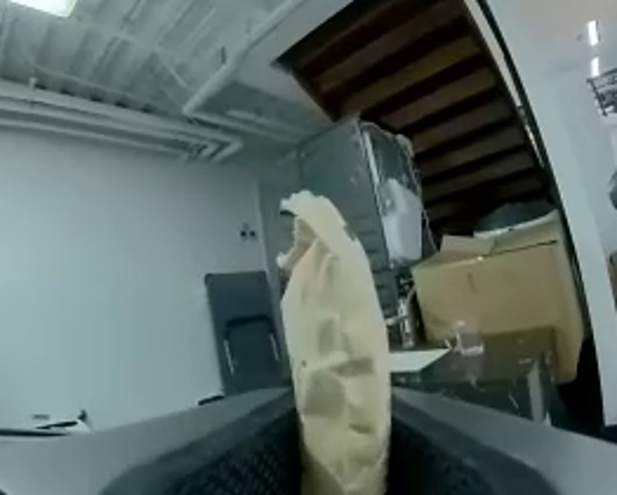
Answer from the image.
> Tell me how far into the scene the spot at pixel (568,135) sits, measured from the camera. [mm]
I'd say 1071 mm.
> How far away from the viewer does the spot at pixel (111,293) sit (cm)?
The spot at pixel (111,293) sits about 249.2 cm away.
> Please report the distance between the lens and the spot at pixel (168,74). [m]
Somewhere near 2.520 m.
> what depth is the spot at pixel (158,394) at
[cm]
Looks like 253.9 cm.
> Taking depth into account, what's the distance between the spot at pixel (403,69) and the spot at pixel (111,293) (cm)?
approx 267.8 cm
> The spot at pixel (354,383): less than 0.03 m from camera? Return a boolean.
False
